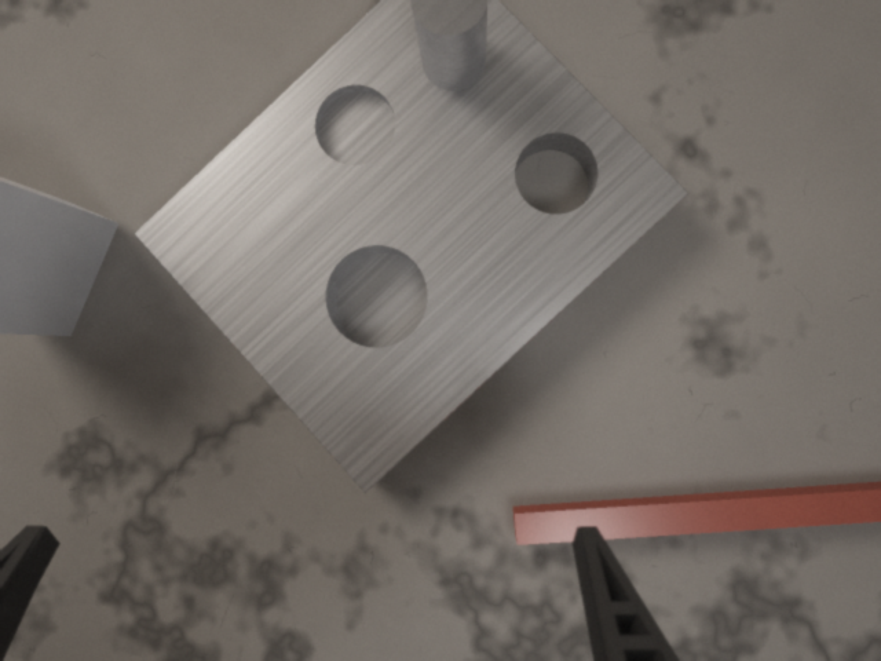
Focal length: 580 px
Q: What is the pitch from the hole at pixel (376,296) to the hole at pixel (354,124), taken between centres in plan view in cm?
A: 5.5
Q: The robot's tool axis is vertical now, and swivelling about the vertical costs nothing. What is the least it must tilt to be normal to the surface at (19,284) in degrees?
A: 90
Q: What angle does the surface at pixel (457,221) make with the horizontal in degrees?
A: 0
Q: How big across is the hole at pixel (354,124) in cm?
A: 2.6
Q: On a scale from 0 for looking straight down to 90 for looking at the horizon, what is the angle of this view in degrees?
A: 4
